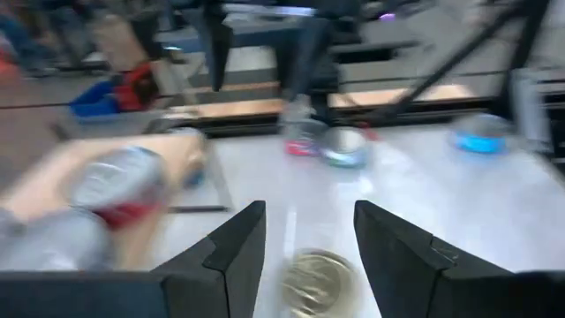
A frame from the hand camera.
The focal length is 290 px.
How far apart are the fingertips and the silver tin at pixel <344, 142>?
About 435 millimetres.
